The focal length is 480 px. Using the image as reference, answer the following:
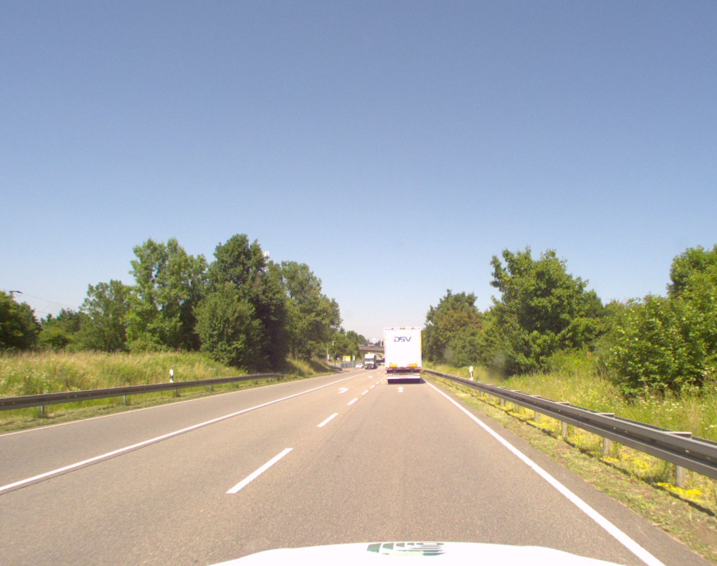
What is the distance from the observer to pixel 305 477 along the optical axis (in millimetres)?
6224

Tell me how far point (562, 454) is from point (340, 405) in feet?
34.9

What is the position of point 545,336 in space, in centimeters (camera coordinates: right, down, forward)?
(974, 271, 2375)

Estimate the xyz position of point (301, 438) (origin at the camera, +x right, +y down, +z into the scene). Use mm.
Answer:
(-1148, 3114, 9429)

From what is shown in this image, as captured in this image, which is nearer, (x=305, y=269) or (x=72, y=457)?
(x=72, y=457)

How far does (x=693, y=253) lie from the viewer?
34.9 m

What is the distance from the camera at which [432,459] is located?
691cm

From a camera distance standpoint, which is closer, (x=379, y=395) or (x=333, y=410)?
(x=333, y=410)

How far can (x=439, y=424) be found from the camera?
11.0 meters

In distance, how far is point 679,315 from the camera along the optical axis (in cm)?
1097

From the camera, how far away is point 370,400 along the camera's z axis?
61.6 ft

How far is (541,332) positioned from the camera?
2496 cm

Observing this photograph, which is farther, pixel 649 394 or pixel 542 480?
pixel 649 394

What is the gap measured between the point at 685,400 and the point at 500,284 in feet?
62.0

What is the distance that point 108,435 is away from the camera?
10.7 metres

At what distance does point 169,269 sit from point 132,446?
4698 centimetres

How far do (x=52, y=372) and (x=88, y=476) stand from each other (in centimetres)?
1555

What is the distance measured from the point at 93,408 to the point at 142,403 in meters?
2.30

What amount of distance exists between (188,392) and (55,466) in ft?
56.4

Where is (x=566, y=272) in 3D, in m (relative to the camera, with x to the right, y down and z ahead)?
(11.44, -0.57, 25.56)

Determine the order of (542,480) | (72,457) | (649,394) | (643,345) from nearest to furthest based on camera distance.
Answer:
(542,480)
(72,457)
(649,394)
(643,345)

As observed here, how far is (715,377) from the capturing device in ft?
31.5

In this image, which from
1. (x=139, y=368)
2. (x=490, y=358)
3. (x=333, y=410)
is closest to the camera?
(x=333, y=410)
